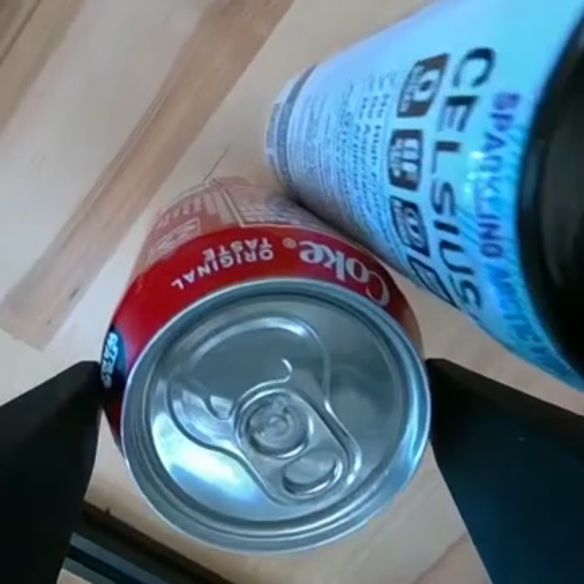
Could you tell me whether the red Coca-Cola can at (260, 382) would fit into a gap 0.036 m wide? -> No.
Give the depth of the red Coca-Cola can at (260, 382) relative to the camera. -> That's 0.089 m.
